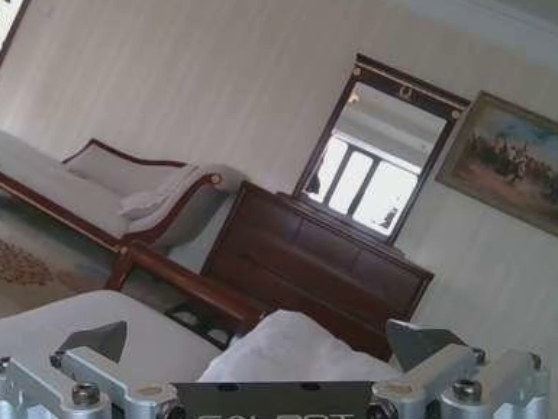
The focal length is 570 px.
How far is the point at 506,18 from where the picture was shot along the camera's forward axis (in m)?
3.464

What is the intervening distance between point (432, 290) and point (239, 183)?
4.383 ft

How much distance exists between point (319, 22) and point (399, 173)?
1070mm

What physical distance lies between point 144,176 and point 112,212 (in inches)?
24.66

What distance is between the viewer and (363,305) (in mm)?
3125

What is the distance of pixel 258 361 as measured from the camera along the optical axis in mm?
1091

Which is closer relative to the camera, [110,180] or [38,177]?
[38,177]

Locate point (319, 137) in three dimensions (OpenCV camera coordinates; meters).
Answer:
(0.246, -0.453, 3.605)

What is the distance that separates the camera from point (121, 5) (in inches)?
148.17

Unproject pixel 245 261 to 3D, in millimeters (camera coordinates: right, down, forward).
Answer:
(-191, 291, 3198)

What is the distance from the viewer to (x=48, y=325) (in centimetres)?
125.0

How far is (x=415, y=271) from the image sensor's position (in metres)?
3.097

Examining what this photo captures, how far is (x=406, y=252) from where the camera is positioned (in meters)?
3.539

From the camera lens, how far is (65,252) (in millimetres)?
3184

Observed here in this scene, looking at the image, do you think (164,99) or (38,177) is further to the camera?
(164,99)

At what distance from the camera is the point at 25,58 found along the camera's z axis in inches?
151.00

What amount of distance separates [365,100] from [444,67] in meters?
0.501

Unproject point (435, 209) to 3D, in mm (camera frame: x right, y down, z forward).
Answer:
(929, -1, 3525)

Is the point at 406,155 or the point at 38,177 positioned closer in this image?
the point at 38,177

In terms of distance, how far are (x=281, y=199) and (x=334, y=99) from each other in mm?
823

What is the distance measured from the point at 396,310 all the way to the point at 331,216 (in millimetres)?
737
